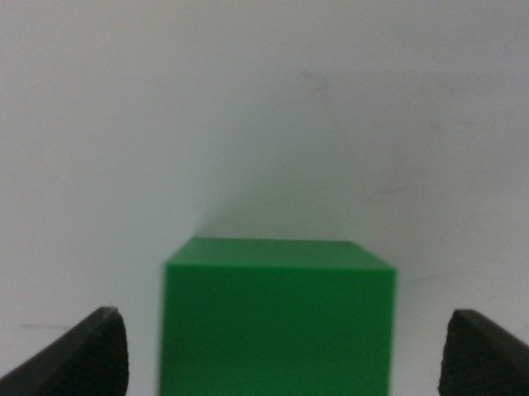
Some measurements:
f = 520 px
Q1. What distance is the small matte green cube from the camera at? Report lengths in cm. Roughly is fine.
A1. about 11 cm

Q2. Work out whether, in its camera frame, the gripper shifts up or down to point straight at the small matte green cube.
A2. up

